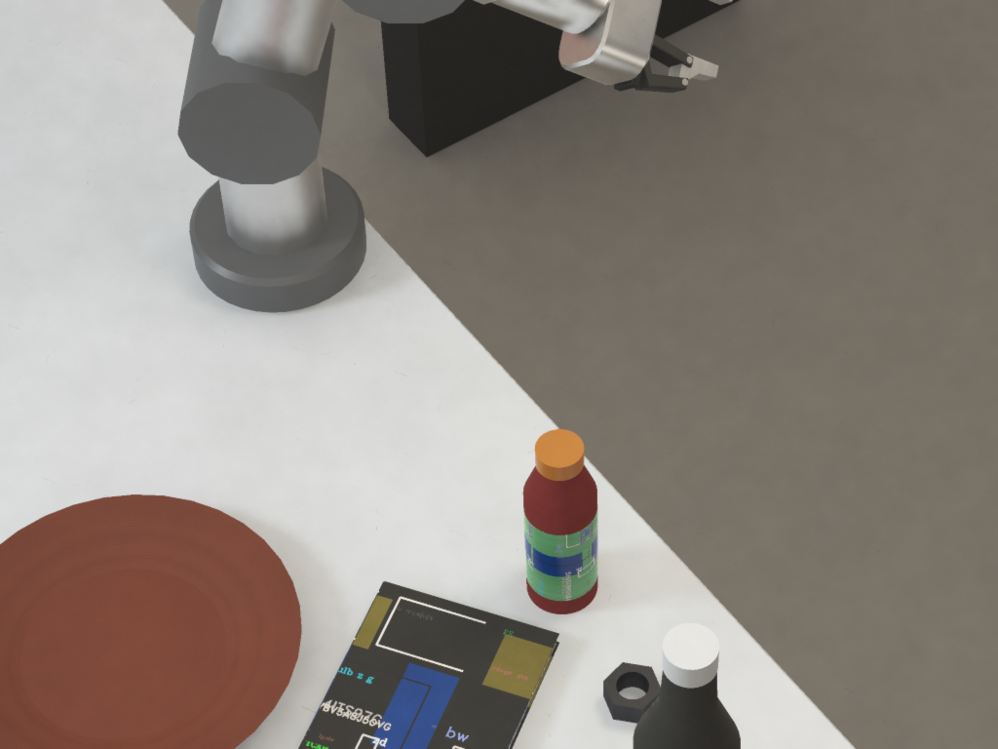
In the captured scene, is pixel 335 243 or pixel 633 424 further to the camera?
pixel 633 424

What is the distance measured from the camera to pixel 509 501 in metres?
1.758

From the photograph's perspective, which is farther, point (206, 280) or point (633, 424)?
point (633, 424)

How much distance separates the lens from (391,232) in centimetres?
289.4

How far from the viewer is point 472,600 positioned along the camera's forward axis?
1.706 metres

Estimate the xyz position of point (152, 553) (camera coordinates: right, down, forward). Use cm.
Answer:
(-22.6, 11.7, 172.9)

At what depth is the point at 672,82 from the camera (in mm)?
1702

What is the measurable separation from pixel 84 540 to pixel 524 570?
0.289m

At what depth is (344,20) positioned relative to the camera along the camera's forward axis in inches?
122.89

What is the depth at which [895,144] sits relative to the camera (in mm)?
2959

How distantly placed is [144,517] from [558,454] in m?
0.305

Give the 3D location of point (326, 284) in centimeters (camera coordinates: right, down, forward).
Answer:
(-12.1, -6.4, 186.5)

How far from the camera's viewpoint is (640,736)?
145.9cm

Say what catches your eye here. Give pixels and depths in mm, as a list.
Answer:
- bottle [560, 526]: 1626 mm

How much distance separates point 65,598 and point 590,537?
0.346 meters

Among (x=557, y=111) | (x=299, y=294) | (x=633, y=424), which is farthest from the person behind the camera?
(x=557, y=111)

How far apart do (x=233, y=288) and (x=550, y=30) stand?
1161 millimetres

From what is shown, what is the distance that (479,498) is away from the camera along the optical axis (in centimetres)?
176.0
